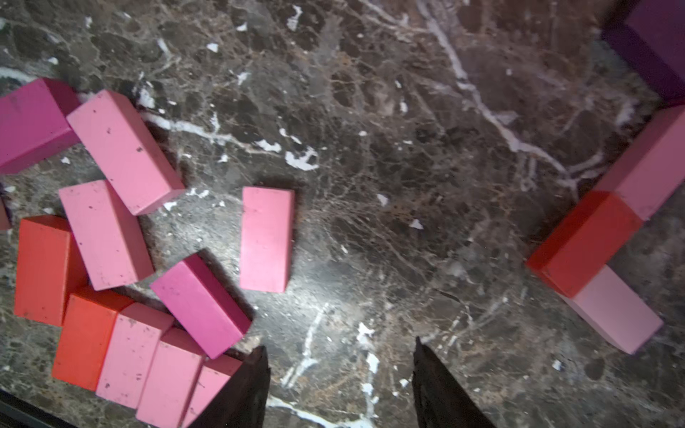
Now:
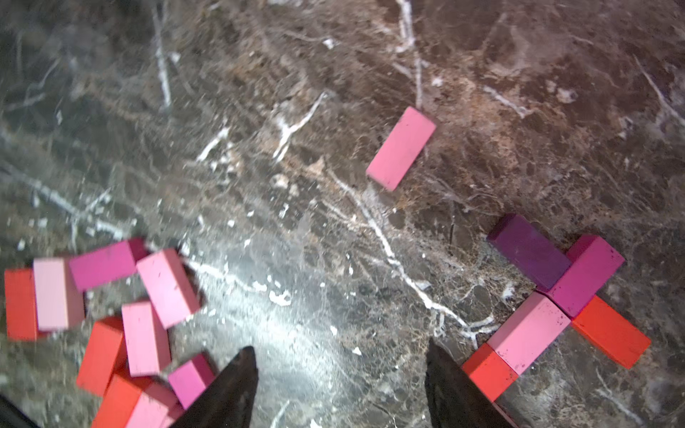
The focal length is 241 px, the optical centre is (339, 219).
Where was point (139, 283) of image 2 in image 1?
[83, 158]
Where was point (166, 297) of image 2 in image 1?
[127, 167]
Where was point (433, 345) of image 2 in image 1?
[520, 203]
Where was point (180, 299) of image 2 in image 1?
[150, 167]
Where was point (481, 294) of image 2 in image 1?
[587, 123]
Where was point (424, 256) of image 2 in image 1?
[509, 72]
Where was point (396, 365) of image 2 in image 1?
[470, 237]
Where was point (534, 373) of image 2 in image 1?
[650, 225]
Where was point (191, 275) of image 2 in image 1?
[163, 140]
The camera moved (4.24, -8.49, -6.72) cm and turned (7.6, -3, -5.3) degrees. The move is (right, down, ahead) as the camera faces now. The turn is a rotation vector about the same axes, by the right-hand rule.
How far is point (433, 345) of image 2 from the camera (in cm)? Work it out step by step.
Same point in image 1: (520, 203)
Lens distortion: small, but non-square pixels can throw off triangulation
Estimated depth ≈ 22.1 cm
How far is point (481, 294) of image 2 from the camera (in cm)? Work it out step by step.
Same point in image 1: (587, 123)
Lens distortion: small
With the camera's turn undone = (587, 123) rotated by (-7.6, 3, 5.3) degrees = (611, 178)
Disparity in x = 611 − 481 = 130 px
Pixels from centre = 611 − 339 = 272 px
Depth = (focal length × move right − pixels from centre × move ahead) ÷ disparity = (241 × 4.24 − 272 × (-6.72)) ÷ 130 = (1021.84 − (-1827.84)) ÷ 130 = 2849.68 ÷ 130 = 21.9 cm
